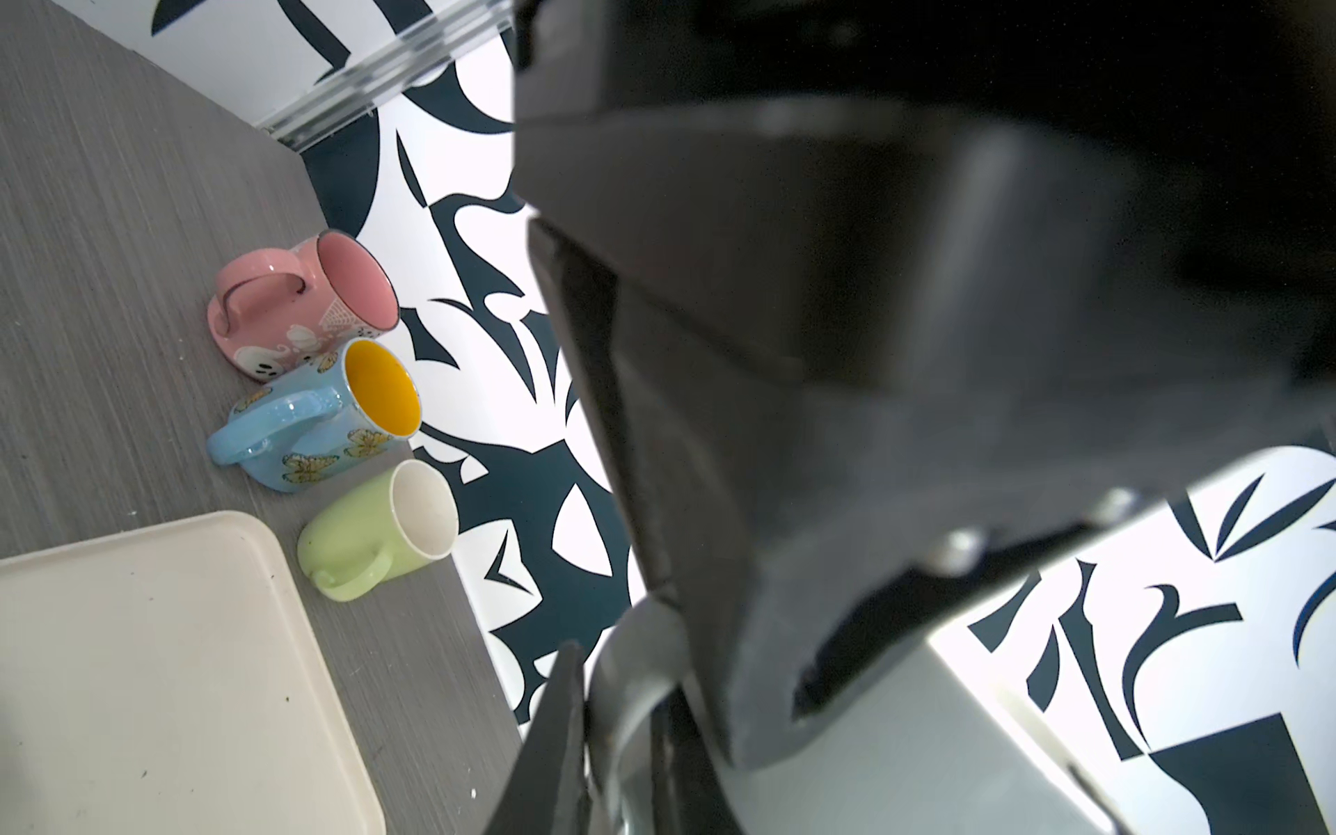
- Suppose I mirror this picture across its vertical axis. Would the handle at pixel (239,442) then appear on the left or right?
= right
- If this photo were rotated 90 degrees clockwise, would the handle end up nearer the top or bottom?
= top
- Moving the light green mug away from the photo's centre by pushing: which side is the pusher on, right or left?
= right
